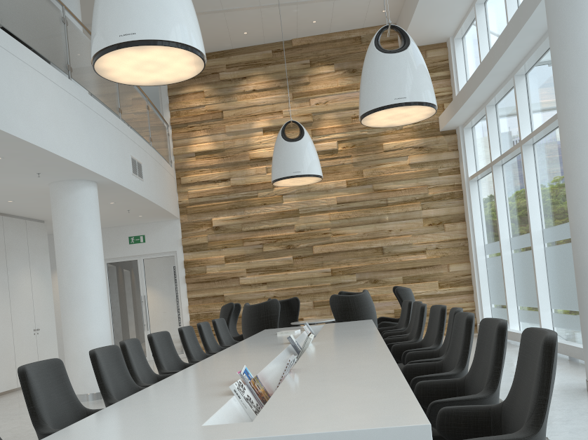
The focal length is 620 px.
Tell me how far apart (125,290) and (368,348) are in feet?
34.1

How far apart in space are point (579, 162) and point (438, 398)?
331cm

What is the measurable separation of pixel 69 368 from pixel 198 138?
680 cm

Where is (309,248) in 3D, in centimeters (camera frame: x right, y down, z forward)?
(34, 62, 1346)

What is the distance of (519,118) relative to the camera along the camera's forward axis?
9785 millimetres

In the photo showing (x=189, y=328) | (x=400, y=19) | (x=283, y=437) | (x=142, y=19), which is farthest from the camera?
(x=400, y=19)

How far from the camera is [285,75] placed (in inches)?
548

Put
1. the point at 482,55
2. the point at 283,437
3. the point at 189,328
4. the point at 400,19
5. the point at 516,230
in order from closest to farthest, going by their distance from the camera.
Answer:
the point at 283,437, the point at 189,328, the point at 516,230, the point at 482,55, the point at 400,19

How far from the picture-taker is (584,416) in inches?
191

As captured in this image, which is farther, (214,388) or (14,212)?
(14,212)

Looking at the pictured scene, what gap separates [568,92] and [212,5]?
25.7ft

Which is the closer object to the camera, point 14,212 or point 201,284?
point 14,212

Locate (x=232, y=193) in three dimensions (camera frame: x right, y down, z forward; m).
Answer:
(-1.35, -0.58, 13.77)

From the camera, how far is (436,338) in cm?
541

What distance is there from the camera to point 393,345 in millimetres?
5925

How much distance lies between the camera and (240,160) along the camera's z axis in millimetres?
13828

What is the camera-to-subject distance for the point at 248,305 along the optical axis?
933cm

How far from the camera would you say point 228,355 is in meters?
5.22

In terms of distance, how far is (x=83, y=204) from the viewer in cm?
880

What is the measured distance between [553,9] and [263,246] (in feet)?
27.9

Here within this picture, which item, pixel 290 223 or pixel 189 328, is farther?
pixel 290 223

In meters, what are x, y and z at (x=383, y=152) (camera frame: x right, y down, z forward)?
(1.90, -1.43, 13.44)

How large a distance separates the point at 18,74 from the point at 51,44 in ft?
3.93
